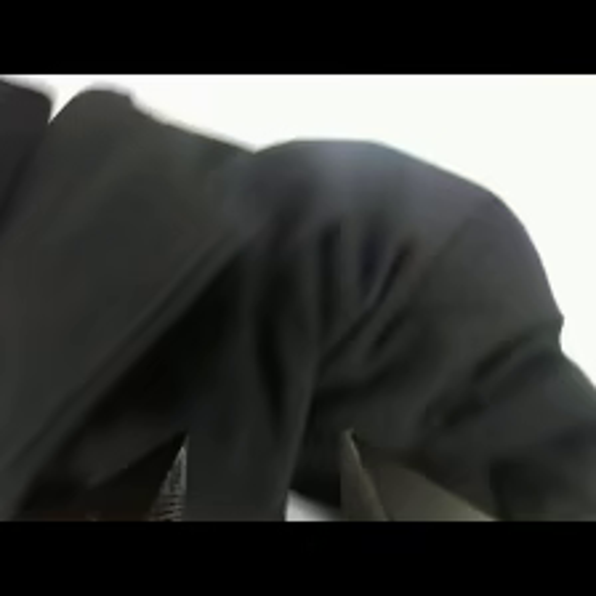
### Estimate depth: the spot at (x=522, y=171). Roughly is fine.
About 337 millimeters

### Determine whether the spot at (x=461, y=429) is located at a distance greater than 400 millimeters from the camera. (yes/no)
No

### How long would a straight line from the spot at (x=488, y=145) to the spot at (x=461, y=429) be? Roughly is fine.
About 161 millimeters

